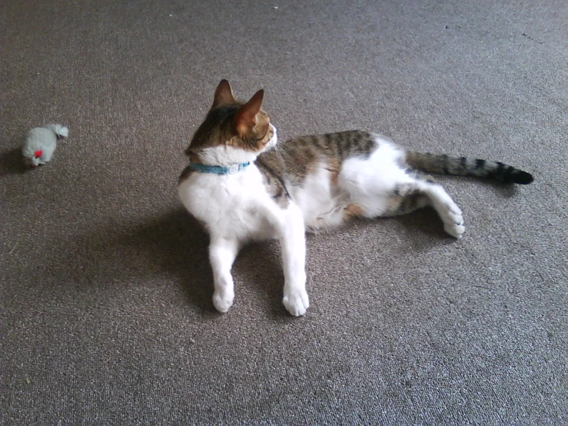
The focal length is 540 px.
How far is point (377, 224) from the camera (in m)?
0.865
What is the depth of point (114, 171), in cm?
95.4
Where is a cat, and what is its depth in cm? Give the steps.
Pixel: (304, 188)
Edges: (178, 191), (532, 178)
Size in the image = sqrt((532 - 178)^2 + (191 - 178)^2) = 354 px
Actual size ≈ 53.6 cm
Depth = focal length * actual size / size in the image = 540 * 53.6 / 354 = 81.8 cm
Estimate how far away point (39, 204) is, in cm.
89.5
